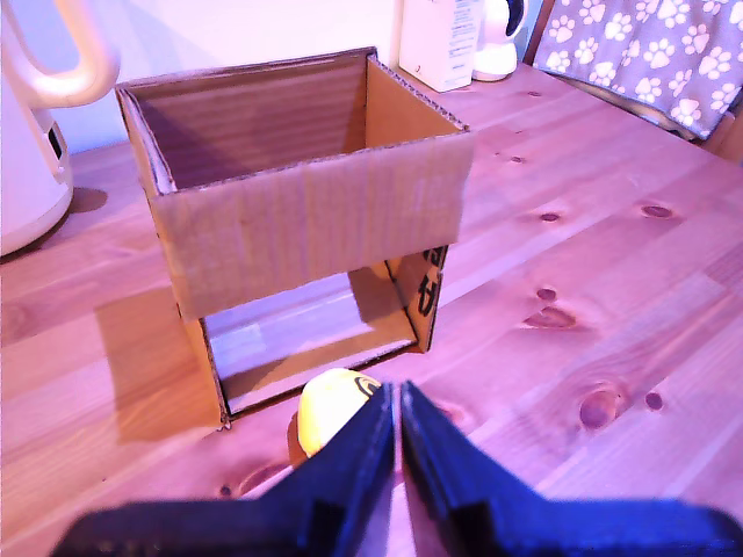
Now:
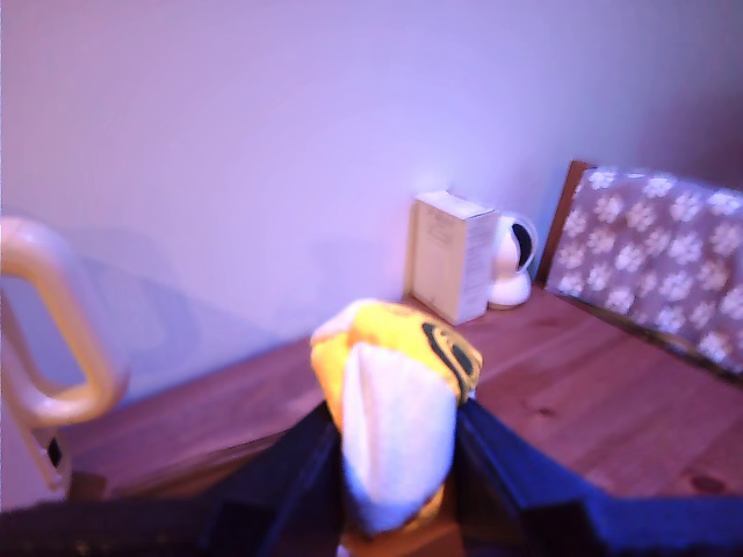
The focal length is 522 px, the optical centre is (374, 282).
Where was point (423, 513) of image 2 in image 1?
moved
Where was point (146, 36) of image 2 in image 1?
out of view
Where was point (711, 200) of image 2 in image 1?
out of view
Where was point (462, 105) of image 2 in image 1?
out of view
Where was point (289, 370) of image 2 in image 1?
hidden
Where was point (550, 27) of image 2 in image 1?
out of view
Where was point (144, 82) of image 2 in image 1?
out of view
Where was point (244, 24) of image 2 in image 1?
out of view
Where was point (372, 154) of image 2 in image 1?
out of view
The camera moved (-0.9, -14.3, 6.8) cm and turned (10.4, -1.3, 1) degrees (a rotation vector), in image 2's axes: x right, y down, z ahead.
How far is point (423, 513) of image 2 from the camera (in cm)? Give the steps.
Same point in image 1: it moved, so can't triangulate
Depth by eye ~ 10.0 cm
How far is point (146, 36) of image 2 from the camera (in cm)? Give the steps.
Same point in image 1: out of view, so can't triangulate
Depth by eye ~ 37.3 cm
